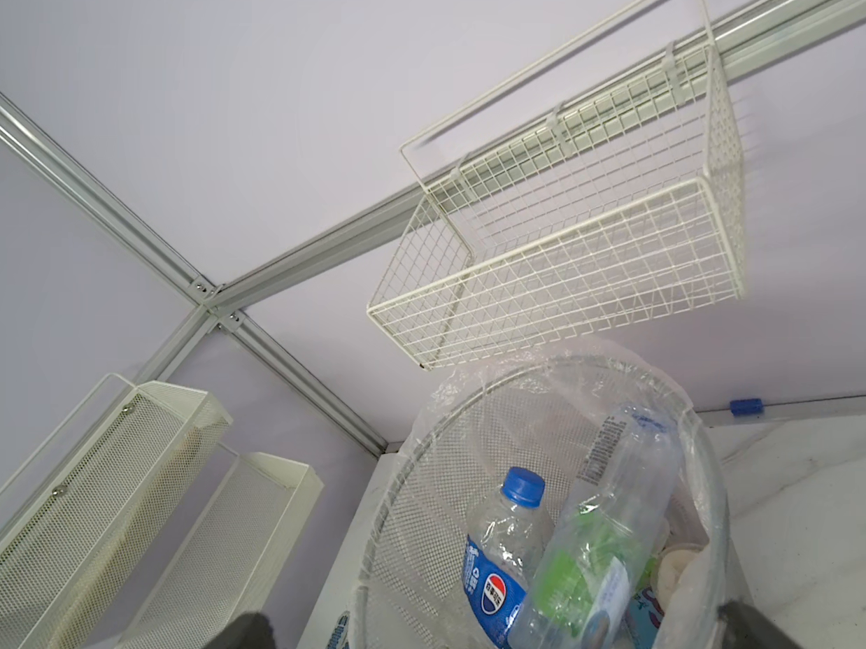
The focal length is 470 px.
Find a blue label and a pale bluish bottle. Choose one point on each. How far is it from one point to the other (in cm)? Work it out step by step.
Blue label: at (495, 596), depth ≈ 35.1 cm
Pale bluish bottle: at (612, 514), depth ≈ 32.3 cm
Difference across the image ≈ 10.3 cm
Depth difference = 35.1 - 32.3 = 2.8 cm
Distance = √(difference across the image² + depth difference²) = √(10.3² + 2.8²) = 10.7 cm
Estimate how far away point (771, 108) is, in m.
0.353
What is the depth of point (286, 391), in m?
0.849
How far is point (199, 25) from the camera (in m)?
0.431
